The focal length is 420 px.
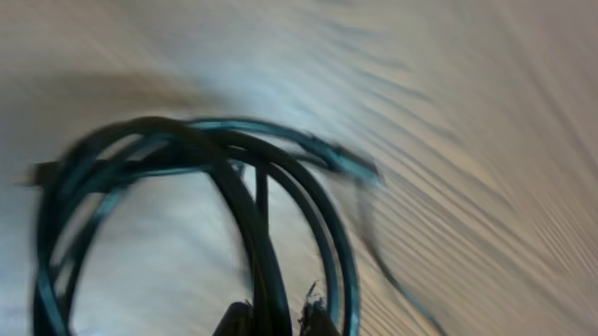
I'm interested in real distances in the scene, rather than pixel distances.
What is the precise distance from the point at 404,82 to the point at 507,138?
11.5cm

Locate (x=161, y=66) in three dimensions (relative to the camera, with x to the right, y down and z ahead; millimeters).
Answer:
(-86, -63, 261)

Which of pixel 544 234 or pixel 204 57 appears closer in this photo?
pixel 204 57

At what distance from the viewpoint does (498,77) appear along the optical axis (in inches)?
13.79

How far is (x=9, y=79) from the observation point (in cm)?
23.4

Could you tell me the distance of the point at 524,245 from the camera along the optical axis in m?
0.393

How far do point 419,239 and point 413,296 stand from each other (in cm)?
5.1

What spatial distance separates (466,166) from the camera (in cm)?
35.4

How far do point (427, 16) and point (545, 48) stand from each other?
0.397 feet

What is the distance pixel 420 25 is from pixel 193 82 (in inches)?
6.81

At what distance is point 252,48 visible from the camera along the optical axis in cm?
27.8

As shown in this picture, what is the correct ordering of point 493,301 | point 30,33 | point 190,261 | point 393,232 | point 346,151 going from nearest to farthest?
point 30,33
point 190,261
point 346,151
point 393,232
point 493,301

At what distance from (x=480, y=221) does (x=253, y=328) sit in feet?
1.078

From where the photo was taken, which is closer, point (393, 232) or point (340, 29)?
point (340, 29)

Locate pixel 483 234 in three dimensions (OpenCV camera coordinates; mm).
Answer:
(162, 58, 373)

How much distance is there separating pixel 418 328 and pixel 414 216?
0.104 m

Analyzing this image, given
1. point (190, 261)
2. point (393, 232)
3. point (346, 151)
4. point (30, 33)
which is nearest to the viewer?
point (30, 33)

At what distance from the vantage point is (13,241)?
24.8 centimetres

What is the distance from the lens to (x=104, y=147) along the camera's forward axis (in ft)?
0.832

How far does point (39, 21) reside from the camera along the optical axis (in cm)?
23.5

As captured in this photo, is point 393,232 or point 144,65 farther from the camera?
point 393,232

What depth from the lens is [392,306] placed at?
0.353m

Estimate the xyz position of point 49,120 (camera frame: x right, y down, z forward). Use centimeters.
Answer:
(-14.8, -2.8, 24.5)
